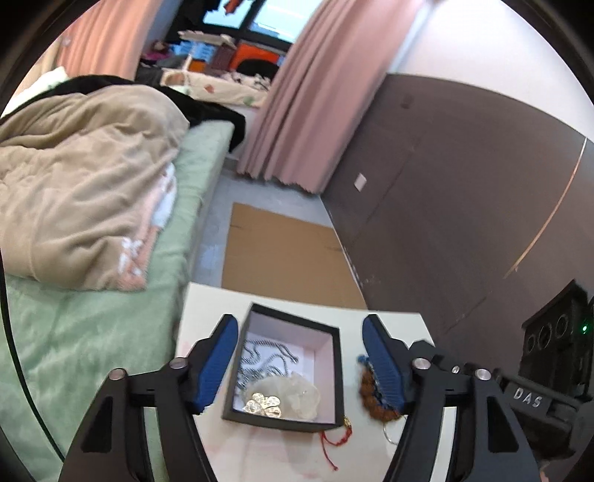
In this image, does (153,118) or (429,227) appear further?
(429,227)

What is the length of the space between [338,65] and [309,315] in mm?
1522

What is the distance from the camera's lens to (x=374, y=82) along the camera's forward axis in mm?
1160

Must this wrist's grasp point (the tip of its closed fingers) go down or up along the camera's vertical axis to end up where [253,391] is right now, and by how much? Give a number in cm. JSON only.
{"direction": "down", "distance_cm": 10.2}

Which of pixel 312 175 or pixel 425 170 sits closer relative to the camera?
pixel 425 170

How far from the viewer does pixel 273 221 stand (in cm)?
130.9

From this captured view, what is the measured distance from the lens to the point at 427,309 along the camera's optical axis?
0.760 metres

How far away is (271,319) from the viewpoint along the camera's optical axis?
0.243 m

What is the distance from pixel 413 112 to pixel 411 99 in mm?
112

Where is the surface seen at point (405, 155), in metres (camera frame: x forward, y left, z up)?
(0.999, -0.549, 0.529)

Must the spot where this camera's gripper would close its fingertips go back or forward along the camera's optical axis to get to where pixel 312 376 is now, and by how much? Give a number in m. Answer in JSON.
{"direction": "forward", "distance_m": 0.121}

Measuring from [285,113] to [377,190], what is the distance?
771 mm

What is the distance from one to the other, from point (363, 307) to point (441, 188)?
66.5 centimetres

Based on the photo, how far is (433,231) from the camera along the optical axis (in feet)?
2.623

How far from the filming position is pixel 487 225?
1.881ft

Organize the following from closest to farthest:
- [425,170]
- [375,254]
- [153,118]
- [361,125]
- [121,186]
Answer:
[121,186] → [153,118] → [425,170] → [375,254] → [361,125]

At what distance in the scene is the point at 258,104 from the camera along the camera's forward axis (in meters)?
1.280

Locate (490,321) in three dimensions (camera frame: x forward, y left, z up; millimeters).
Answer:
(506, -597, -198)

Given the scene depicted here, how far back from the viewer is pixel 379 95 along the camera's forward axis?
4.113 ft

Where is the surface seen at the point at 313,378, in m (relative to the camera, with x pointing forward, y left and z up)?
(0.249, -0.018, -0.146)

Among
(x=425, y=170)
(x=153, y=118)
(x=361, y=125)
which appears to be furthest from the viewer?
(x=361, y=125)

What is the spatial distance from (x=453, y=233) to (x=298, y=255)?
0.743 metres

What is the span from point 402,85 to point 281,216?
3.925ft

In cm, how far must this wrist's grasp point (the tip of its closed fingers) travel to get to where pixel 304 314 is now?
20.0

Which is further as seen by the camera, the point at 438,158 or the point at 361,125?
the point at 361,125

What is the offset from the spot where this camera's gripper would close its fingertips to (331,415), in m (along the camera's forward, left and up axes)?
(0.054, -0.032, -0.120)

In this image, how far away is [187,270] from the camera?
1.135 ft
